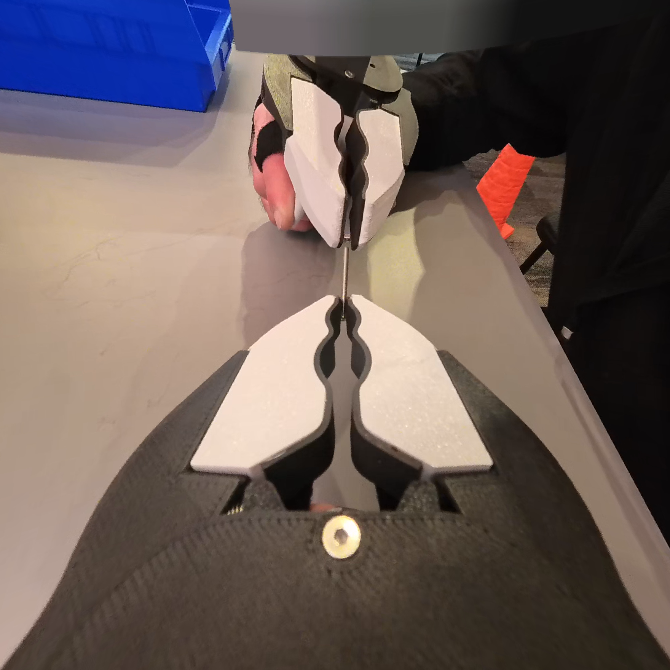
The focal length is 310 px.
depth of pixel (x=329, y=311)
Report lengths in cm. Around 11 cm.
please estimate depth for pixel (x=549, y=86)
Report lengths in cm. Around 26 cm.
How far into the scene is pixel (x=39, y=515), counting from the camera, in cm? Around 15 cm.
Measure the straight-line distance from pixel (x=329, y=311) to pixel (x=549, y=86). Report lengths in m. Around 0.32 m.
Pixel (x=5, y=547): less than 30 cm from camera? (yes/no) Yes.
